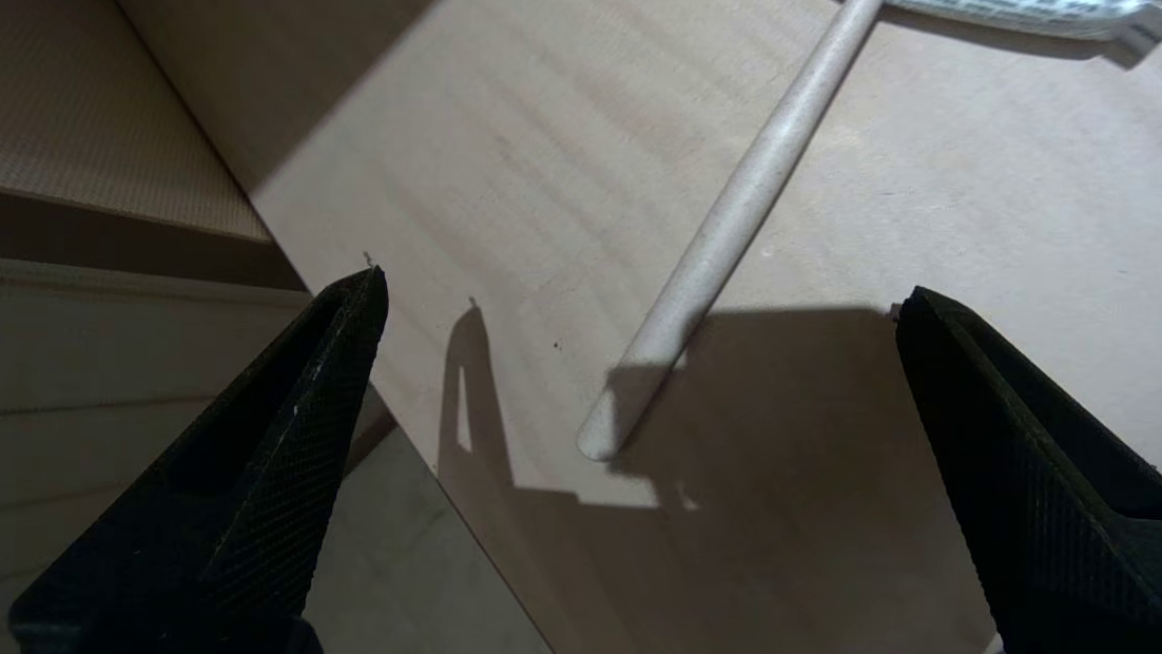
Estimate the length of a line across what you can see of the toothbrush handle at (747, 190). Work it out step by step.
Actual span ≈ 1.1 cm
Edges: (728, 178), (773, 206)
Span in the image = √((773 - 728)² + (206 - 178)²) = 53 px
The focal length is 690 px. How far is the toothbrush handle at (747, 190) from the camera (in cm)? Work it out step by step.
Depth = focal length · actual span / span in the image = 690 · 1.1 / 53 = 14.3 cm
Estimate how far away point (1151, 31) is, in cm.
12.4
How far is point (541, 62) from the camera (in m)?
0.158
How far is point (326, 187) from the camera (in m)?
0.173
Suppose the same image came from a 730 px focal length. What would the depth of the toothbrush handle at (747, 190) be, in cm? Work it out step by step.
Depth = focal length · actual span / span in the image = 730 · 1.1 / 53 = 15.2 cm
